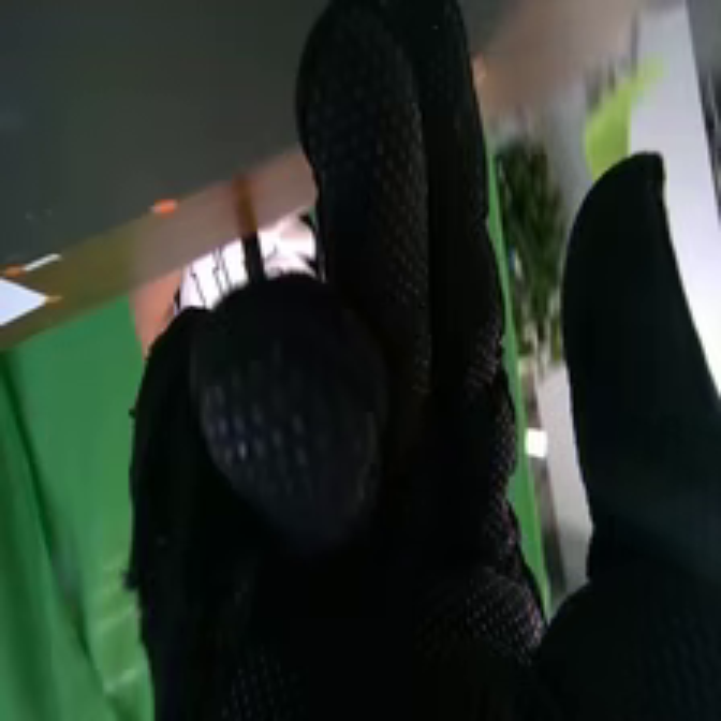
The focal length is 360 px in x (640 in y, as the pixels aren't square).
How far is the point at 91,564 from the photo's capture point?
1165mm

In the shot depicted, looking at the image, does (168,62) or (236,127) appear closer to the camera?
(168,62)

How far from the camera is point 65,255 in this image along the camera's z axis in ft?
0.988

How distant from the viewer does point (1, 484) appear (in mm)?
1127

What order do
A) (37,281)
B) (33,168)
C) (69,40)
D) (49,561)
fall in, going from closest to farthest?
(69,40)
(33,168)
(37,281)
(49,561)

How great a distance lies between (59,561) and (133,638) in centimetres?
26.5

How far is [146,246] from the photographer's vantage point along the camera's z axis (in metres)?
0.353

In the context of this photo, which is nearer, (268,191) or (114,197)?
(114,197)

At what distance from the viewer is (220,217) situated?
1.232 ft

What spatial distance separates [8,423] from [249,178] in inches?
52.12

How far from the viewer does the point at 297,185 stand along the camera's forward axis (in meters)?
0.389

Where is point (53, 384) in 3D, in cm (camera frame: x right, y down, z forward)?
(-99.4, 4.8, 115.2)

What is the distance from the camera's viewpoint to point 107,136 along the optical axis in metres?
0.216

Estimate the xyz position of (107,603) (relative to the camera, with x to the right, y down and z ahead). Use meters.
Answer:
(-0.839, 0.453, 1.179)

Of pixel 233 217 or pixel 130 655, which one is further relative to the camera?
pixel 130 655

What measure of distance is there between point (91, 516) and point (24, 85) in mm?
1274

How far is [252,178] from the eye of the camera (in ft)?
1.085

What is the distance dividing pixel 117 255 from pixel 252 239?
0.502 ft

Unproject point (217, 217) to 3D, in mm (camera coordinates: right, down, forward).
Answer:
(-151, -81, 373)

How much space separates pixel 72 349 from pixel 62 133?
122.3cm

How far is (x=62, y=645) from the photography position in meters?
1.168

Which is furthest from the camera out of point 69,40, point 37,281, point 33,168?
point 37,281

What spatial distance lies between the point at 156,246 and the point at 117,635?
1.180 m
